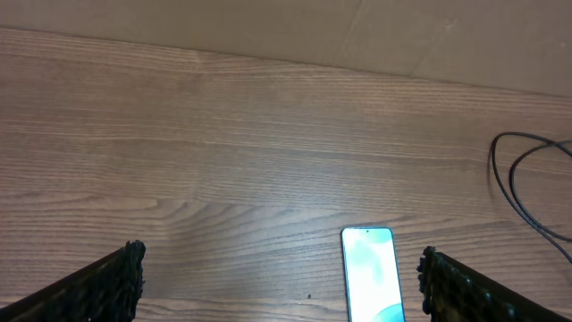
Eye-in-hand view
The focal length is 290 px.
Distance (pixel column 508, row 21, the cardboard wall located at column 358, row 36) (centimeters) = 21.3
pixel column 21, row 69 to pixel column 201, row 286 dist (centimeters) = 41.7
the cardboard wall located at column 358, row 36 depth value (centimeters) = 45.0
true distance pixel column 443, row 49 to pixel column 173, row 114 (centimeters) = 44.2
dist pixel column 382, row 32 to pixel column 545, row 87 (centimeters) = 37.1
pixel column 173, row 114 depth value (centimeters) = 44.0
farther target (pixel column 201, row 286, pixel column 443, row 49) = pixel column 443, row 49
